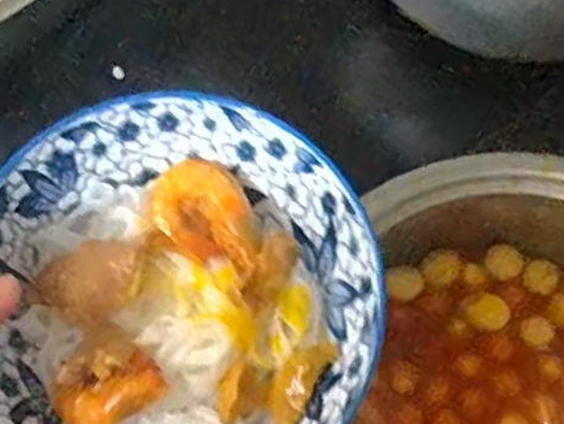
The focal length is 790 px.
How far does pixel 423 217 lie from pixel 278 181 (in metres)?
0.182

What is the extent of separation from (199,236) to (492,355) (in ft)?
0.790

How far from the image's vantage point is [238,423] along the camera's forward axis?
0.341 metres

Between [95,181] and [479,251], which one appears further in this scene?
[479,251]

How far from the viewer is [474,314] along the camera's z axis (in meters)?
0.512

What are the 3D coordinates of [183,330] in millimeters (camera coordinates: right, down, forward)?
(-43, 52, 342)

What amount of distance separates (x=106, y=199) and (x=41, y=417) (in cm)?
10.2

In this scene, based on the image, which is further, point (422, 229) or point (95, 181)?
point (422, 229)

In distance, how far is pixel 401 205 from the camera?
17.35 inches

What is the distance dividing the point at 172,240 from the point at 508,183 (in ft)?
0.647

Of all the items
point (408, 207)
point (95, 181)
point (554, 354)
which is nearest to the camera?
point (95, 181)

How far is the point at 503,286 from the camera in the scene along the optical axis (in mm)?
517

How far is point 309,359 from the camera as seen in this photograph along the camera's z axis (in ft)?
1.116

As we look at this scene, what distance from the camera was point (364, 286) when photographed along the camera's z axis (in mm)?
329

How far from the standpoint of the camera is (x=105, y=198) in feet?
1.198

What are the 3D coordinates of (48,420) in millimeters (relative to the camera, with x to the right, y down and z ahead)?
(-101, 91, 335)

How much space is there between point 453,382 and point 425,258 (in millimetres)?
80

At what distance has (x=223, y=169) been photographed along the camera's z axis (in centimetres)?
37.1

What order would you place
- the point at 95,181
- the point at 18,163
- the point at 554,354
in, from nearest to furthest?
the point at 18,163
the point at 95,181
the point at 554,354

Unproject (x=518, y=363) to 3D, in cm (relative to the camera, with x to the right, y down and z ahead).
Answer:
(14.9, 9.5, 50.3)

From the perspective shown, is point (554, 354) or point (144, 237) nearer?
point (144, 237)

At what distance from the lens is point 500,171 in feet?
1.453

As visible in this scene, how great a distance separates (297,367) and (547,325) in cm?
23.6
